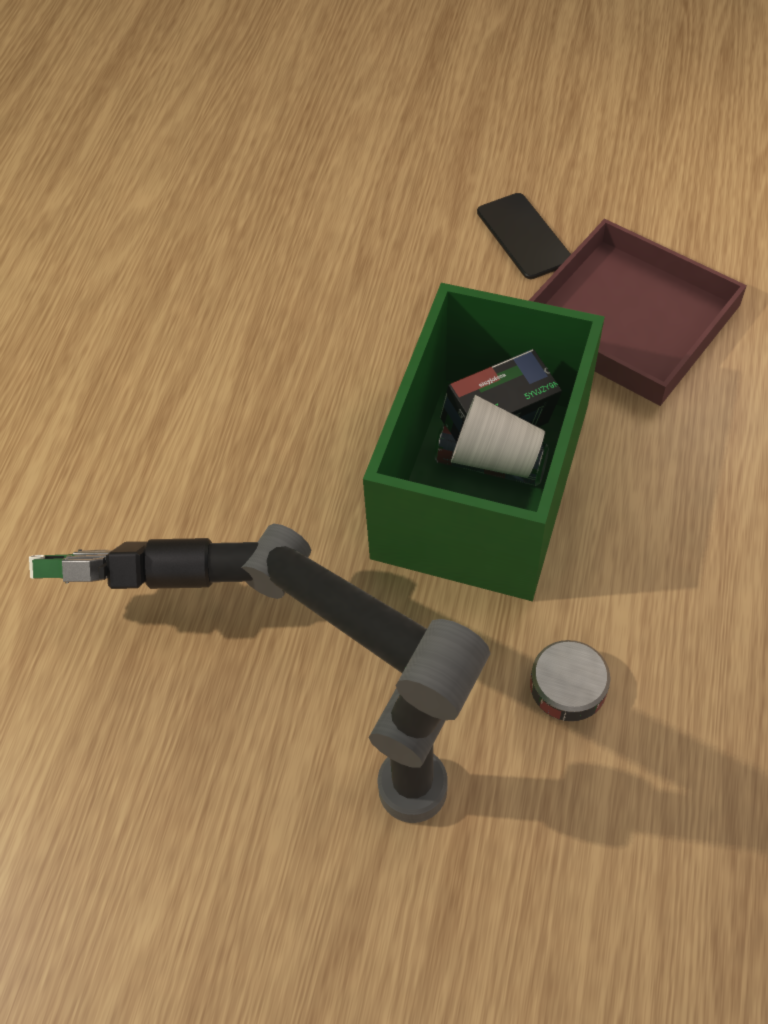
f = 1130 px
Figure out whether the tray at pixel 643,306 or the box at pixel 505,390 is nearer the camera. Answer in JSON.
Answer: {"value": "box"}
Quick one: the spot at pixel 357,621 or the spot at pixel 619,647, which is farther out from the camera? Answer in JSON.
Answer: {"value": "spot at pixel 619,647"}
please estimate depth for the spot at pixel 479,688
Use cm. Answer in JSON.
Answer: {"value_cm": 126}
